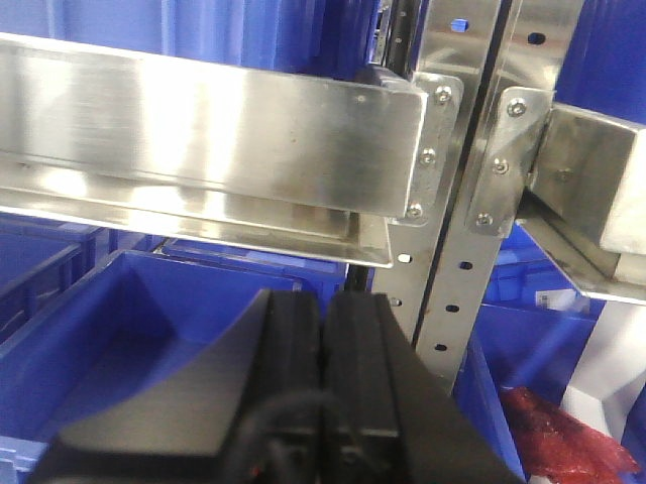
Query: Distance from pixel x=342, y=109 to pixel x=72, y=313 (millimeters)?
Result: 658 millimeters
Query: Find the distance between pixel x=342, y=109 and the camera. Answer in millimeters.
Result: 256 millimeters
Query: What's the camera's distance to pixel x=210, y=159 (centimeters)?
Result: 26.7 centimeters
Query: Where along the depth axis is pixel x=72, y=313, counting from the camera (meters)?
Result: 0.757 meters
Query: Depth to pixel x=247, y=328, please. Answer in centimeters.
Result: 9.6 centimeters
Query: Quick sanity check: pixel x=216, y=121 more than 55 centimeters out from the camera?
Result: no
